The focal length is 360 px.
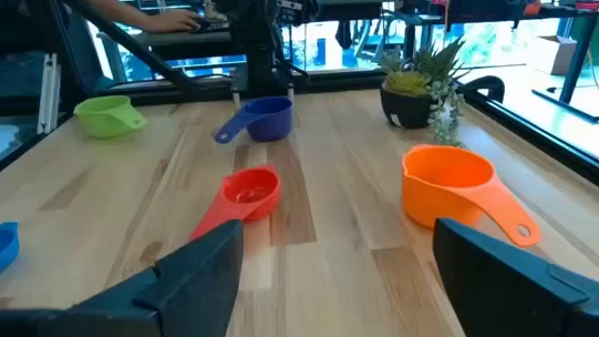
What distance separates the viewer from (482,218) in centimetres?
34.9

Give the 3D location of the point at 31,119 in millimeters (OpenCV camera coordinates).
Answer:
(-527, -97, 713)

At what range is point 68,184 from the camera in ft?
1.490

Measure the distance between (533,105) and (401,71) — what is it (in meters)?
3.078

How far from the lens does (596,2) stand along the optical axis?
249.2cm

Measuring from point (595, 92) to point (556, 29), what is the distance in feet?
2.295

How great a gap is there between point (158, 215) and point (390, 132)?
34.4 cm

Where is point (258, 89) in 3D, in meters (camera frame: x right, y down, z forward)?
(-0.080, -0.156, 0.713)

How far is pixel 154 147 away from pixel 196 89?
22.1 centimetres

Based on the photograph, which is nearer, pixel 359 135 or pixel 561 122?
pixel 359 135

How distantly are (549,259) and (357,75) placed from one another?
55.1 cm

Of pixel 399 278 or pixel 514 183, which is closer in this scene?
pixel 399 278

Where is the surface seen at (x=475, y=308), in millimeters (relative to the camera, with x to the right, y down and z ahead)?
(41, 33, 83)

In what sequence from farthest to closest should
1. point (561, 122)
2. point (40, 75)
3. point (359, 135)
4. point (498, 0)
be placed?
point (561, 122) > point (498, 0) > point (40, 75) > point (359, 135)

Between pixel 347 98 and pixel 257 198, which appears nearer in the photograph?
pixel 257 198

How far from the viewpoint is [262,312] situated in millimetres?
268

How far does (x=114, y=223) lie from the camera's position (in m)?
0.375

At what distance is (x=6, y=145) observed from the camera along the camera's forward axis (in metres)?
0.588

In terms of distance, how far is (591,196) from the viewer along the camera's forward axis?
1.216 ft

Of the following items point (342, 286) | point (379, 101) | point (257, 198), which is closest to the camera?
point (342, 286)

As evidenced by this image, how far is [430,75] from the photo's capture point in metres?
0.523

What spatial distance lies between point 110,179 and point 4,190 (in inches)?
4.89

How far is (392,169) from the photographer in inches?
17.57
